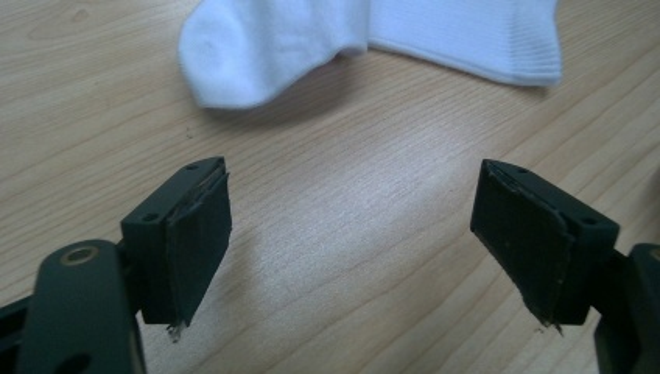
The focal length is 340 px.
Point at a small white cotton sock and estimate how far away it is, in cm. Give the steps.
Pixel: (252, 42)
Opposite edges: (179, 54), (360, 54)
Span in pixels = 360 - 179 = 181 px
Physical span ~ 7.6 cm
Depth = focal length * physical span / span in pixels = 340 * 7.6 / 181 = 14.3 cm
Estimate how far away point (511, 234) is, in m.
0.072
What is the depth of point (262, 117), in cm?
14.5
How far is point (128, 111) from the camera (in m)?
0.141
